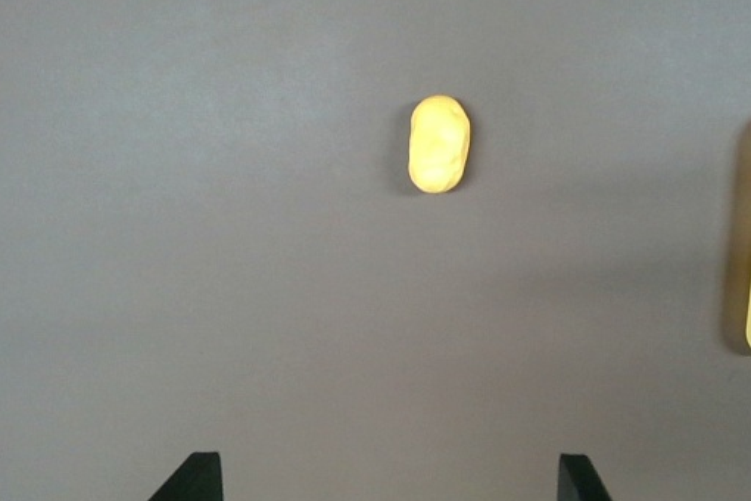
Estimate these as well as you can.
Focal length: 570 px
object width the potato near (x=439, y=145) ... 6cm
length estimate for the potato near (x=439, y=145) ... 9cm
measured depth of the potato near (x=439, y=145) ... 54cm
